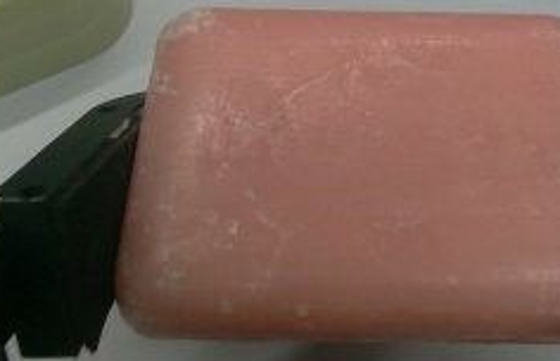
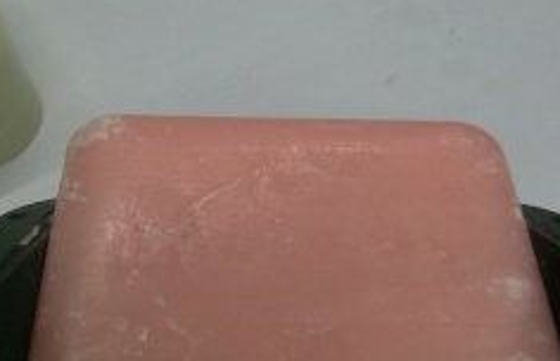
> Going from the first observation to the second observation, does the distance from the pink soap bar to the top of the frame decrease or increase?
Increase
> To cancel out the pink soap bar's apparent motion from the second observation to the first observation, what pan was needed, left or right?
Right
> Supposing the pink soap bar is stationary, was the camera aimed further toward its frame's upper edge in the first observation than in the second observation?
No
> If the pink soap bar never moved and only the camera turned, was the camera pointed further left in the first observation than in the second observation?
Yes
